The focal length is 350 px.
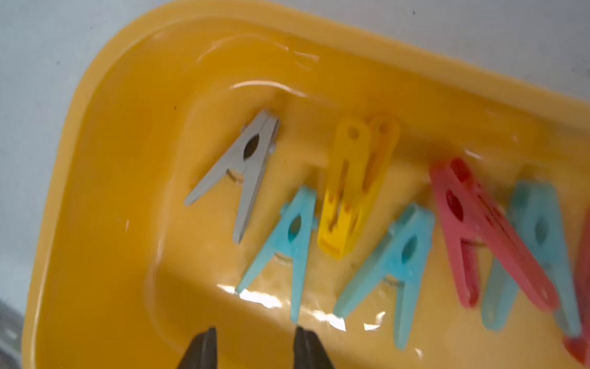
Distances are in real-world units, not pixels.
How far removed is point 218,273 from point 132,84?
0.315 ft

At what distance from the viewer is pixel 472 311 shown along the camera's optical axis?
162mm

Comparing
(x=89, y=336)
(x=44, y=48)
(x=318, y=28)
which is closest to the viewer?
(x=318, y=28)

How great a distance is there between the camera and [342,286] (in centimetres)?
16.6

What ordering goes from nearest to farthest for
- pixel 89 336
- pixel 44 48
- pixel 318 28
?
pixel 318 28
pixel 89 336
pixel 44 48

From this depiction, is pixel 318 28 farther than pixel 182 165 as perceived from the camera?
No

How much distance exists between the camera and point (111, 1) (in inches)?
6.00

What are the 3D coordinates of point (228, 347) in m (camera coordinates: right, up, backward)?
(-0.034, -0.074, -0.176)

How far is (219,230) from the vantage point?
166 millimetres

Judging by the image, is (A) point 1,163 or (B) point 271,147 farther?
(A) point 1,163

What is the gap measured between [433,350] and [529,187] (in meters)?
0.08

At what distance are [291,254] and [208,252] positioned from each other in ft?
0.14

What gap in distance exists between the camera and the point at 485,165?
149mm

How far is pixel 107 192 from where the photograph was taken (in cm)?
12.4

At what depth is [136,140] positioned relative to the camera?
128mm

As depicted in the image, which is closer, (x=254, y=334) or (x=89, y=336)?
(x=89, y=336)

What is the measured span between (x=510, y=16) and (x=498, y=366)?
134 millimetres

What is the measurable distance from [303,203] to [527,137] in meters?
0.09

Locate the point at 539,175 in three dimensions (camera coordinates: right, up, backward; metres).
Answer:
(0.094, 0.004, -0.148)

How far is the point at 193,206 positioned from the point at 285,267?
51 mm

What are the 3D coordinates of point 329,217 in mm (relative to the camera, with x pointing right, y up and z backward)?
(13, -12, -147)

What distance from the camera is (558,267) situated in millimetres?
144

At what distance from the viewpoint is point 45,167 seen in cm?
17.3
